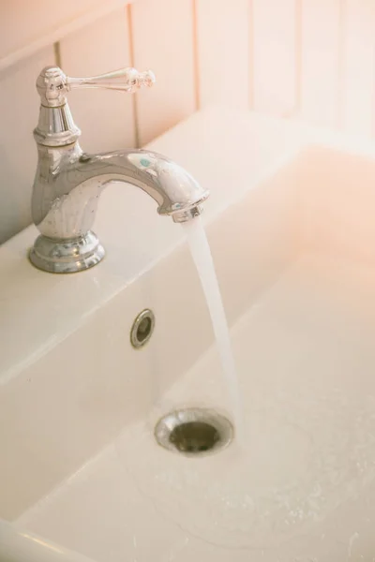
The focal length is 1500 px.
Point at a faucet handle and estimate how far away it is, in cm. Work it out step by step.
Location: (108, 81)
Edges: (37, 87), (155, 78)
Apparent span = sqrt((155 - 37)^2 + (87 - 78)^2) = 118 px
True span ≈ 8.4 cm
Depth = focal length * true span / apparent span = 1500 * 8.4 / 118 = 106.8 cm
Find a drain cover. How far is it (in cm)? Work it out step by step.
Location: (194, 431)
Edges: (155, 431), (232, 431)
Apparent span = 232 - 155 = 77 px
True span ≈ 6.0 cm
Depth = focal length * true span / apparent span = 1500 * 6.0 / 77 = 116.9 cm
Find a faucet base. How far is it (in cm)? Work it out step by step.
Location: (67, 254)
Edges: (29, 257), (104, 250)
Apparent span = sqrt((104 - 29)^2 + (257 - 250)^2) = 75 px
True span ≈ 5.7 cm
Depth = focal length * true span / apparent span = 1500 * 5.7 / 75 = 114.0 cm
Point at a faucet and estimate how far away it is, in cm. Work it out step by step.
Location: (91, 175)
Edges: (85, 269), (100, 76)
Apparent span = sqrt((100 - 85)^2 + (269 - 76)^2) = 194 px
True span ≈ 14.1 cm
Depth = focal length * true span / apparent span = 1500 * 14.1 / 194 = 109.0 cm
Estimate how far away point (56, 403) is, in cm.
106.1
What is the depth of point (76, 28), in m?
1.208
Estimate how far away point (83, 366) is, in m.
1.082
